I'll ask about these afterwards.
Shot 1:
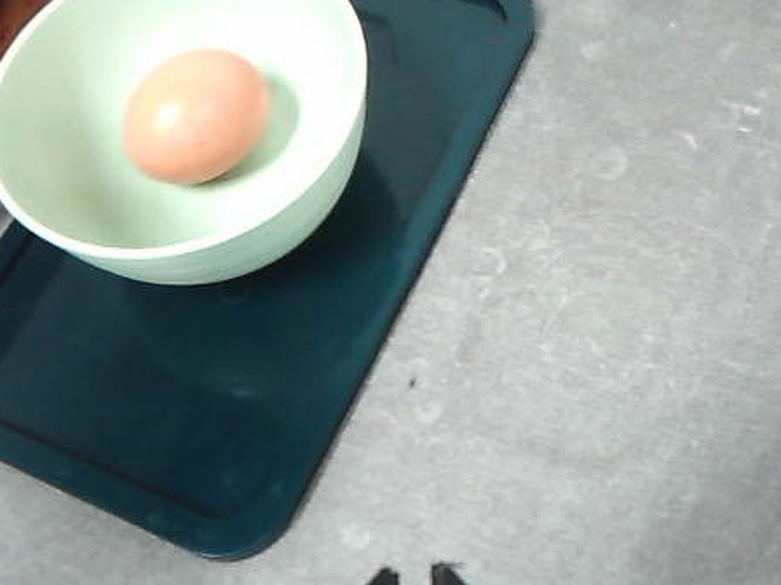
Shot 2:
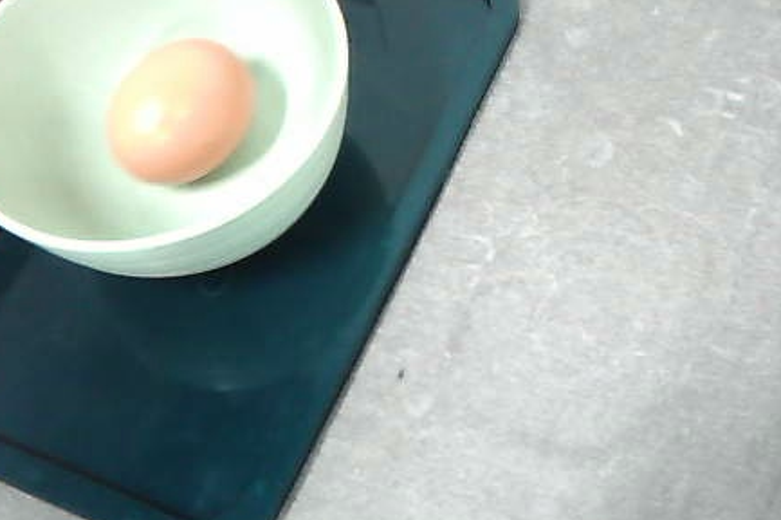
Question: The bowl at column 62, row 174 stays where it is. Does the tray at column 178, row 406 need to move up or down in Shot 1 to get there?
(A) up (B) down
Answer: A

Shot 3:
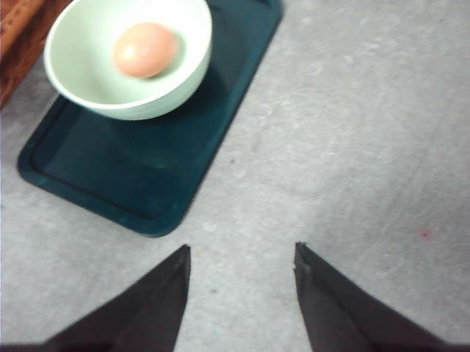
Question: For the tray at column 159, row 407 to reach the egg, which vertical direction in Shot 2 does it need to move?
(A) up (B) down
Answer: A

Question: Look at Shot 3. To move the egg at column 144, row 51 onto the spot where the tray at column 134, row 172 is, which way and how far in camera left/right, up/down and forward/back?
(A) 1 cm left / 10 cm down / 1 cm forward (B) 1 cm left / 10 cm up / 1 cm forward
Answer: A

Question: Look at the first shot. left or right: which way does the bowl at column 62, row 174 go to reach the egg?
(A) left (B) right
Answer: B

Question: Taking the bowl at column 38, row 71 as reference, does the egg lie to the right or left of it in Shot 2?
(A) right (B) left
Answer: A

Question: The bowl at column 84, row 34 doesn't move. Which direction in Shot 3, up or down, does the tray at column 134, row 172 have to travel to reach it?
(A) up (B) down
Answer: A

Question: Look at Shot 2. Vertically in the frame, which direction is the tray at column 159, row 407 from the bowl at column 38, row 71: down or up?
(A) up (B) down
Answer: B

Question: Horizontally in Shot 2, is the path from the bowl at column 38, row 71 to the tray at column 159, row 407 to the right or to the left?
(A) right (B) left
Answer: A

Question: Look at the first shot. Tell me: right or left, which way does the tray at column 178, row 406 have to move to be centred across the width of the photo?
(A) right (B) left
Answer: A

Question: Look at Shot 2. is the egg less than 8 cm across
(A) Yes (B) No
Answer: A

